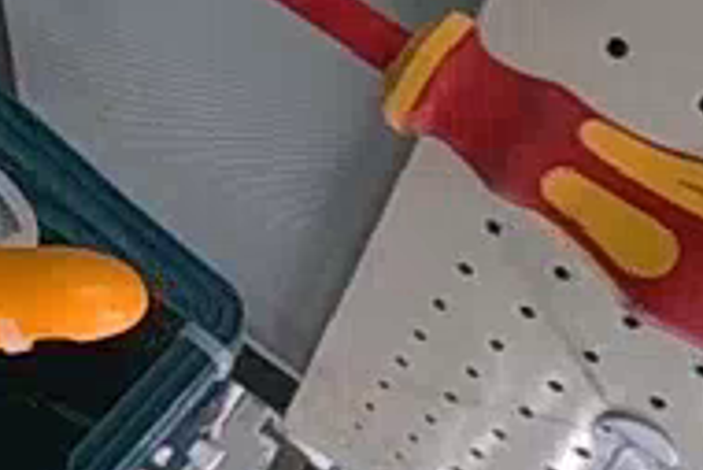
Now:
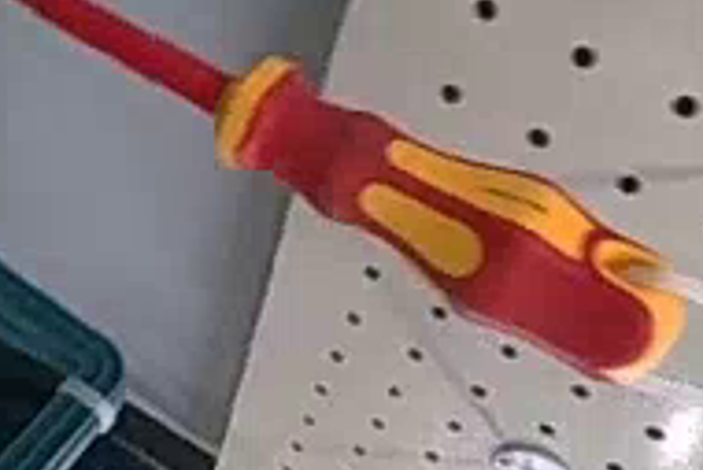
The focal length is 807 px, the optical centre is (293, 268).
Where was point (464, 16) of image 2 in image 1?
out of view
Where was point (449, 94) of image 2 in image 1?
[616, 48]
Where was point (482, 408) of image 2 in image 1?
[590, 373]
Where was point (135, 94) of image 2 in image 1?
[254, 12]
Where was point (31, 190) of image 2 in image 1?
[133, 100]
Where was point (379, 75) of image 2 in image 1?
[538, 22]
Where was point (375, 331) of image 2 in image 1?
[487, 284]
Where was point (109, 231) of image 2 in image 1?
[210, 149]
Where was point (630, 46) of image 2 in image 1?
out of view
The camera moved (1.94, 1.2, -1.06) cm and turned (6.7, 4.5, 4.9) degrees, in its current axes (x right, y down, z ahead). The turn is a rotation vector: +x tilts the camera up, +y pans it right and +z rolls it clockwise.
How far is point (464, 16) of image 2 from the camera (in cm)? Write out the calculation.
Same point in image 1: out of view, so can't triangulate
Depth by eye ≈ 22.2 cm
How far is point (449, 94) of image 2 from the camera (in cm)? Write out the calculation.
Same point in image 1: (616, 48)
Lens distortion: small
With the camera's turn undone = (616, 48) rotated by (-6.7, -4.5, -4.9) degrees = (523, 128)
Disparity in x = 523 − 449 = 74 px
Pixels from centre = 523 − 293 = 230 px
Depth = (focal length × move right − pixels from centre × move ahead) / disparity = (807 × 1.94 − 230 × (-1.06)) / 74 = (1565.58 − (-243.8)) / 74 = 1809.38 / 74 = 24.5 cm
